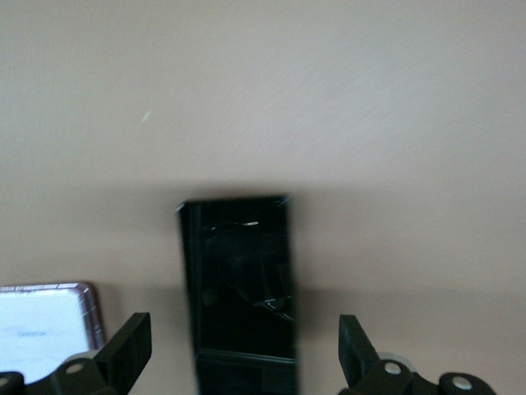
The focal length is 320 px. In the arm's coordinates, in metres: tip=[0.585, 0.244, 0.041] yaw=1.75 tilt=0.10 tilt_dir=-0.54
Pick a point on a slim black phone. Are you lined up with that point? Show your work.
Slim black phone: at (238, 288)
Where the gripper would land: (252, 292)
Gap right in the image: about -0.009 m
Gap up in the image: about 0.003 m
Image right, in the arm's axes = (cos(yaw), sin(yaw)) = (cos(1.75), sin(1.75)) = (-0.178, 0.984)
Image up, in the arm's axes = (-sin(yaw), cos(yaw)) = (-0.984, -0.178)
Move = gap right * image right + gap up * image up = -0.009 * (-0.178, 0.984) + 0.003 * (-0.984, -0.178) = (-0.001, -0.009) m
New position = tip + move = (0.585, 0.244) + (-0.001, -0.009) = (0.584, 0.235) m
Length of the move = sqrt((-0.001)^2 + (-0.009)^2) = 0.009 m
Lined up (within 0.02 m)? 0.009 < 0.02, so yes
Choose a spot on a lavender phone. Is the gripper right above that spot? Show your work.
Lavender phone: at (46, 318)
Where the gripper would land: (252, 292)
Gap right in the image: about -0.143 m
Gap up in the image: about -0.024 m
Image right, in the arm's axes = (cos(yaw), sin(yaw)) = (cos(1.75), sin(1.75)) = (-0.178, 0.984)
Image up, in the arm's axes = (-sin(yaw), cos(yaw)) = (-0.984, -0.178)
Move = gap right * image right + gap up * image up = -0.143 * (-0.178, 0.984) + (-0.024) * (-0.984, -0.178) = (0.049, -0.136) m
New position = tip + move = (0.585, 0.244) + (0.049, -0.136) = (0.634, 0.108) m
Length of the move = sqrt(0.049^2 + (-0.136)^2) = 0.145 m
Lined up (within 0.02 m)? 0.145 >= 0.02, so no
